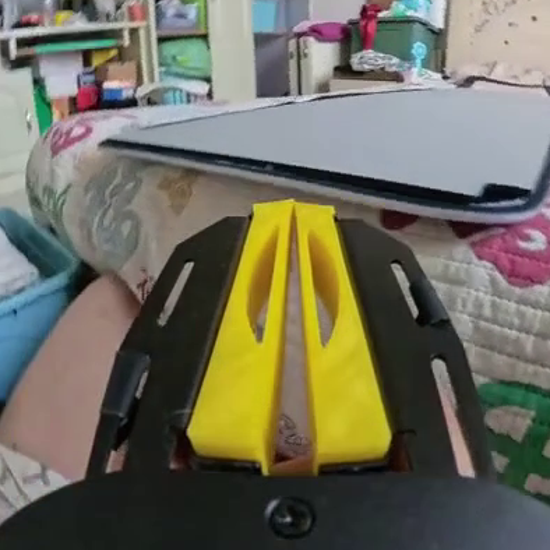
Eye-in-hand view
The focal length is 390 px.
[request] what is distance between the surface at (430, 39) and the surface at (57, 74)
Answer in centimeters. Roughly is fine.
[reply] 361
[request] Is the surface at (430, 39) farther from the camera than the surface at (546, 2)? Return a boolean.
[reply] True
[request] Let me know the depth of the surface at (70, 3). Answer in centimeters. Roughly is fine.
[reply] 305
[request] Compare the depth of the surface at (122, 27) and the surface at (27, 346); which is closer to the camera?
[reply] surface at (27, 346)
